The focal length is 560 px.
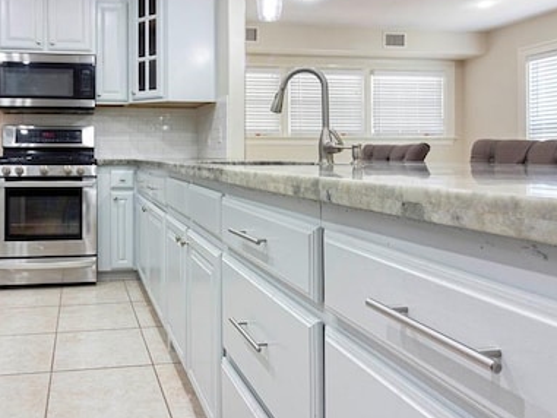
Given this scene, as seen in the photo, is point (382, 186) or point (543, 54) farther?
point (543, 54)

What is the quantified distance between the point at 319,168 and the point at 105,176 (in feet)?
10.5

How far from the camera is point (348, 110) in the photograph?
6.96 metres

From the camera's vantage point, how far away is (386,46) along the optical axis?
673 cm

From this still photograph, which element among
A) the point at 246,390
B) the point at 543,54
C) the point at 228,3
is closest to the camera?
the point at 246,390

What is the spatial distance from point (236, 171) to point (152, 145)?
3751 millimetres

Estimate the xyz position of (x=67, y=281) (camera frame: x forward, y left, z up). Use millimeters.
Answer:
(4058, 1560, -535)

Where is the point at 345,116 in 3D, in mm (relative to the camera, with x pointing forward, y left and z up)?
(6957, -811, 1142)

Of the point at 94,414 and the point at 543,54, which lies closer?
the point at 94,414

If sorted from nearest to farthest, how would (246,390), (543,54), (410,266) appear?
(410,266) → (246,390) → (543,54)

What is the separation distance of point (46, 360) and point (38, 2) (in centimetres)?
288

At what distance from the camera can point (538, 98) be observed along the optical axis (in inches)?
250

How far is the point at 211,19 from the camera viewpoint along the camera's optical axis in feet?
13.9

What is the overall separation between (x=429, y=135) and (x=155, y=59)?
420cm

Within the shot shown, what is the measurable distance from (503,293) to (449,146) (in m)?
7.19

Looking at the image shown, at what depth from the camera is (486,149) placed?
3.35 metres

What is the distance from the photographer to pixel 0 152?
4519 millimetres

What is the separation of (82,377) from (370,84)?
559 centimetres

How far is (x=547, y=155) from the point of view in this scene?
8.49 feet

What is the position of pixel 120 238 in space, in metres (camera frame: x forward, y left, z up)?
(4.25, 1.22, -0.23)

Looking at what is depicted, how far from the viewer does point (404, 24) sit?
21.3 ft

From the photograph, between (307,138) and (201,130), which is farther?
(307,138)

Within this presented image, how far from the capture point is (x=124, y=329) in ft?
9.74
